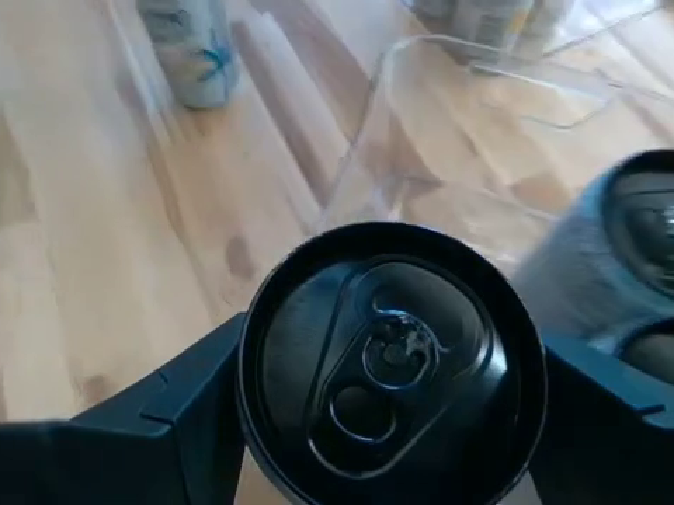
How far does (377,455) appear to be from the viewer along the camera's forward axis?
7.3 cm

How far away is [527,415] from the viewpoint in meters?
0.08

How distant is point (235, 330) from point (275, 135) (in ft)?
0.92

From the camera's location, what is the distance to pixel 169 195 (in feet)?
1.07

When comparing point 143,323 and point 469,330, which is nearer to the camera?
point 469,330

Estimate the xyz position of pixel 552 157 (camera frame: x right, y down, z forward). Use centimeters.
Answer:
(16.4, -7.2, 34.5)

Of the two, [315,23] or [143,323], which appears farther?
[315,23]

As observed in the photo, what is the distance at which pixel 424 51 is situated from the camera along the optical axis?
0.39 metres

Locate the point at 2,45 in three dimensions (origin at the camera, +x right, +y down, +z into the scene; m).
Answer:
(-0.291, -0.180, 0.390)

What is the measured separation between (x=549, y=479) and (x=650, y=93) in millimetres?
409

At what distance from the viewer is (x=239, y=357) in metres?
0.08

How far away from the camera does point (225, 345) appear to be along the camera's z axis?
0.09 m

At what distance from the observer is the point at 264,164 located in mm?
338

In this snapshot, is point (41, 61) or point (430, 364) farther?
point (41, 61)

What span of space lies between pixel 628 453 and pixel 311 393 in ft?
0.15

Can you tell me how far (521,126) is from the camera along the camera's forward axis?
358 mm

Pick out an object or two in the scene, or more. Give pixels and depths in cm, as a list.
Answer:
- dark lid [386,358]: 7.9 cm

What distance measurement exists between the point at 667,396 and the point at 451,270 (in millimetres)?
38
